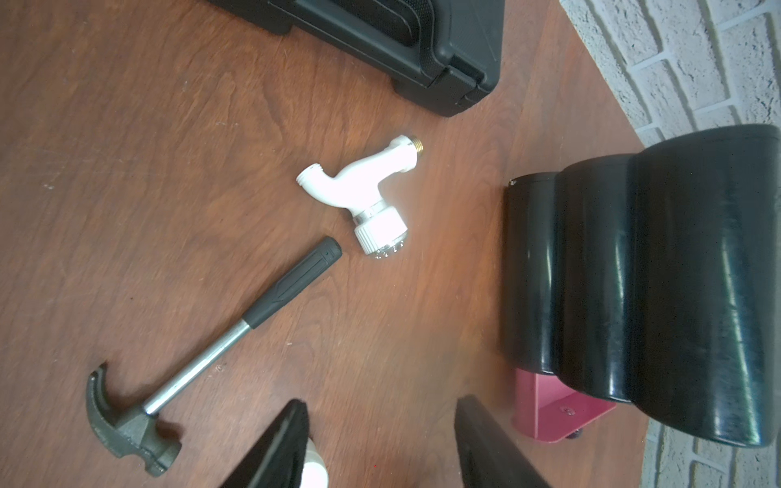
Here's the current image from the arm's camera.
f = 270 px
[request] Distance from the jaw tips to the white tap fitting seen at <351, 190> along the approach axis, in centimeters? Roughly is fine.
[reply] 14
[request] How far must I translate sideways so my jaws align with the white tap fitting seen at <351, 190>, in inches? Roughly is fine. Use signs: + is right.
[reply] -1
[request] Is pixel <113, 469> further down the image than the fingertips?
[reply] yes
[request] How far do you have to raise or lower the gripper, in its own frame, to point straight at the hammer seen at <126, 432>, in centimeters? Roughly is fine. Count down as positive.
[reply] 6
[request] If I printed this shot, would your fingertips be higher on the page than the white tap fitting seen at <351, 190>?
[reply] no
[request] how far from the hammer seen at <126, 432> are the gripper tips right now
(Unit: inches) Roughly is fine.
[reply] 6
